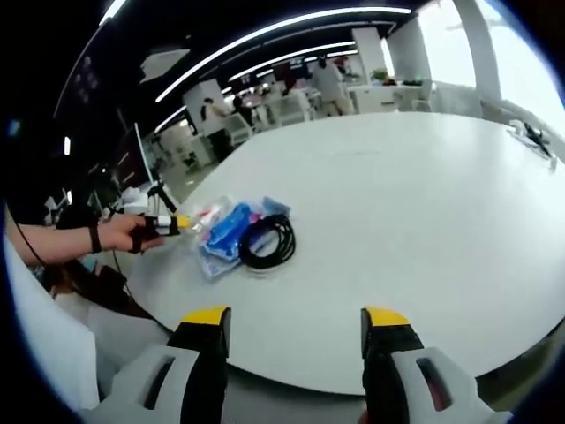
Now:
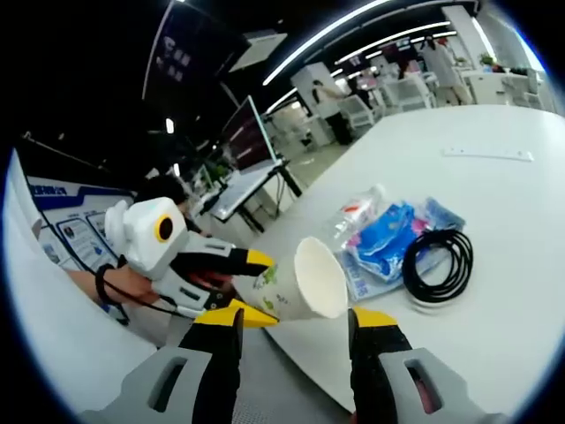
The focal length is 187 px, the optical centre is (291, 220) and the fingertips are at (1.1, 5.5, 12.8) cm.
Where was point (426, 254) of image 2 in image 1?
[259, 236]
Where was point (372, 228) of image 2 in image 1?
[220, 224]
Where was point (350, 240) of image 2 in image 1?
[203, 237]
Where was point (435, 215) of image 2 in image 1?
[267, 207]
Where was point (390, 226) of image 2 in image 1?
[232, 221]
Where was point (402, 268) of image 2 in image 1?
[239, 248]
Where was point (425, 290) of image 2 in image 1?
[260, 261]
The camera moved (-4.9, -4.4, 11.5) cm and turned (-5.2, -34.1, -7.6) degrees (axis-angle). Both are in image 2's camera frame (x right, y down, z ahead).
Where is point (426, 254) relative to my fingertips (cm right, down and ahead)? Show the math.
Match in image 1: (259, 236)
Lens distortion: too large to triangulate
Depth ≈ 21.9 cm
Right of the camera ≈ 19.9 cm
Down from the camera ≈ 5.1 cm
From the fingertips = (right, down, depth) − fingertips = (19.9, 5.1, 21.9) − (1.1, 5.5, 12.8) = (18.8, -0.4, 9.1) cm
Between the fingers? no
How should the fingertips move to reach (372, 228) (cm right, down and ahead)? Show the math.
Match in image 1: (220, 224)
Lens distortion: too large to triangulate
Depth ≈ 29.8 cm
Right of the camera ≈ 13.9 cm
Down from the camera ≈ 1.4 cm
From the fingertips = (right, down, depth) − fingertips = (13.9, 1.4, 29.8) − (1.1, 5.5, 12.8) = (12.8, -4.1, 17.0) cm
Between the fingers? no
